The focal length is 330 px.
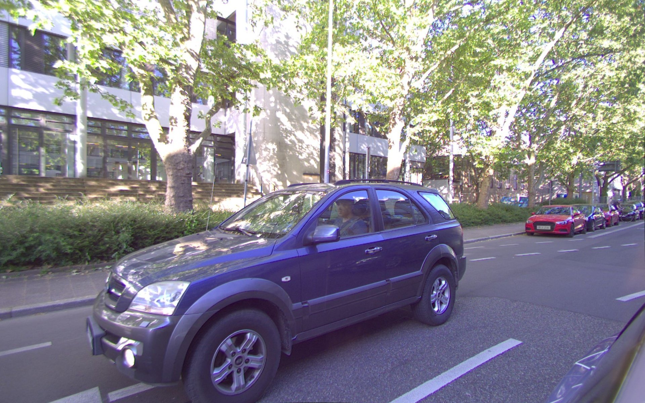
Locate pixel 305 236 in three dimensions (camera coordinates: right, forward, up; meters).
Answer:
(-0.18, 4.59, -0.52)

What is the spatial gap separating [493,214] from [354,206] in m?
18.1

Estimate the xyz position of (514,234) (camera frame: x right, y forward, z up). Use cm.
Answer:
(916, 1558, -166)

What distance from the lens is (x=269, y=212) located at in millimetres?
3385

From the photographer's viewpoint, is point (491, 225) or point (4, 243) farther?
point (491, 225)

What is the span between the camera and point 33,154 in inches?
1681

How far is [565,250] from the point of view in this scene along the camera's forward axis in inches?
397

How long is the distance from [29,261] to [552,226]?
17.8 metres

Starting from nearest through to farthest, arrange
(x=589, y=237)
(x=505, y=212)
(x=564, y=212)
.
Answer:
1. (x=589, y=237)
2. (x=564, y=212)
3. (x=505, y=212)

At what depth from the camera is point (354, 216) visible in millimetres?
3774

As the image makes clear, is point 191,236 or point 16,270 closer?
point 191,236

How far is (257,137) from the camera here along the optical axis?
19.2 metres

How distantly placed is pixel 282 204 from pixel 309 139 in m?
17.4

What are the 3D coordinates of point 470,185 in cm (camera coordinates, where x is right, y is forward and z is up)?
(2278, 4972, 181)

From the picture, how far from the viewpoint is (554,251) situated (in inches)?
395

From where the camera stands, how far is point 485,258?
8784 millimetres

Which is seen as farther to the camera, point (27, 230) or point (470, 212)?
point (470, 212)

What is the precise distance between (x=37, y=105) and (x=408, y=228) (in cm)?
1945

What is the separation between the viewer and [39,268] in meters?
6.24

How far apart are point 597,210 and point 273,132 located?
18.3 m

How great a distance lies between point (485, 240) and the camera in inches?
506

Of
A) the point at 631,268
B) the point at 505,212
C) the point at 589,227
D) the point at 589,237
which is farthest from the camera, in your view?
the point at 505,212

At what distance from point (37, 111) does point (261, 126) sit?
1078 centimetres
